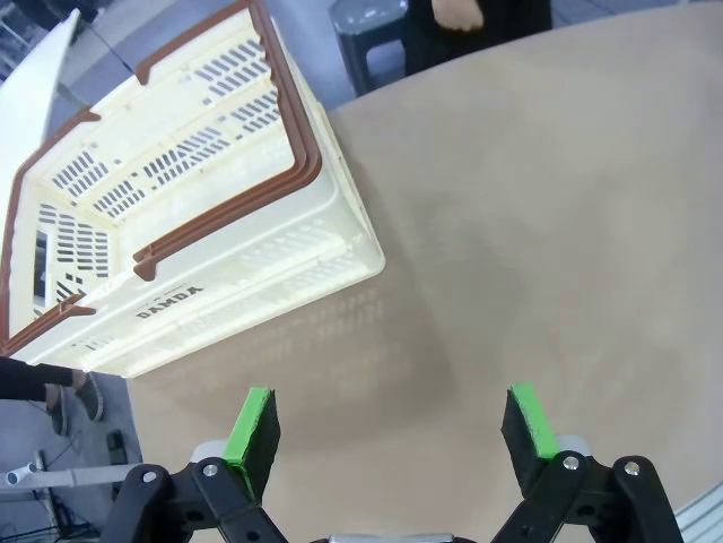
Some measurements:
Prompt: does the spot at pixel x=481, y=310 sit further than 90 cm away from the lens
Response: no

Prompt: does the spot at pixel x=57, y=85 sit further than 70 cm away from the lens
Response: yes

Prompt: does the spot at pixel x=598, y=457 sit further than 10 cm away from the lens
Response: yes

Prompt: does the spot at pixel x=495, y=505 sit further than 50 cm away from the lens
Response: no

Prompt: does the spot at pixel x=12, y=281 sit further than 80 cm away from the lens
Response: no

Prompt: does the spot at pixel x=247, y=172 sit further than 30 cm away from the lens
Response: yes

